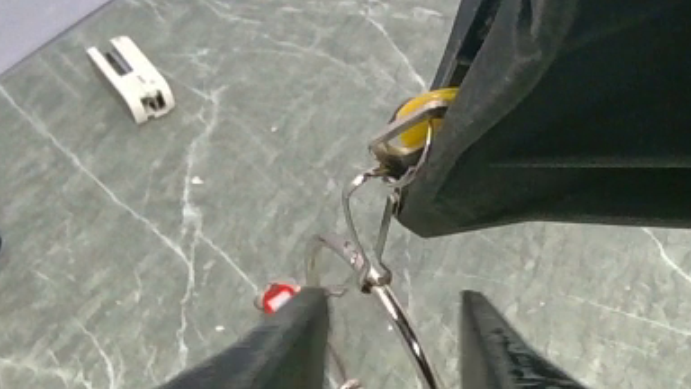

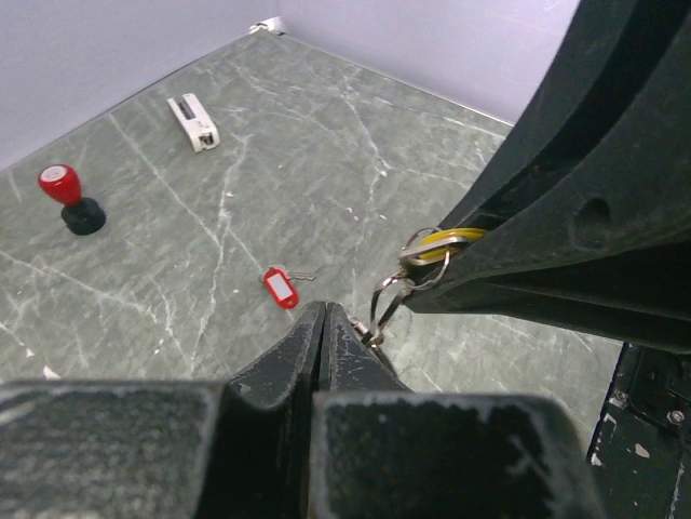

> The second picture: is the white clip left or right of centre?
Left
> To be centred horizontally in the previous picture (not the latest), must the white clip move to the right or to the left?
Right
